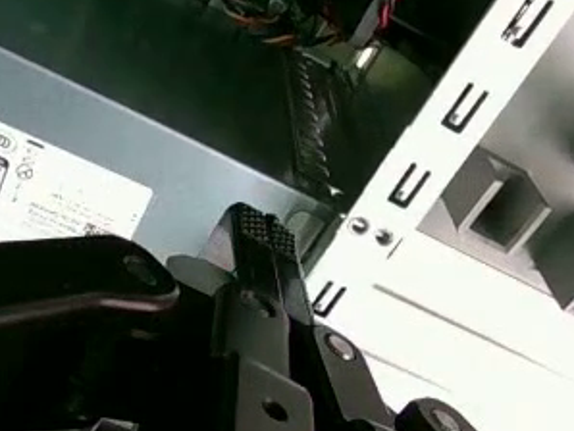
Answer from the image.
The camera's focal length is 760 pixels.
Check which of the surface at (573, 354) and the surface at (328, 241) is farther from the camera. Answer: Ranking the surface at (573, 354) and the surface at (328, 241) by depth, the farther comes out as the surface at (573, 354).
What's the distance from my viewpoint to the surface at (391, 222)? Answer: The photo places the surface at (391, 222) at a depth of 195 millimetres.
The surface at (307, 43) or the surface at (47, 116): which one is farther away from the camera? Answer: Of the surface at (307, 43) and the surface at (47, 116), the one farther from the camera is the surface at (307, 43).
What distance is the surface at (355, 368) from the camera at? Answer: From where the picture was taken, the surface at (355, 368) is about 124 millimetres away.
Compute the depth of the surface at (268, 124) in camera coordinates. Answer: In camera coordinates, the surface at (268, 124) has a depth of 240 millimetres.
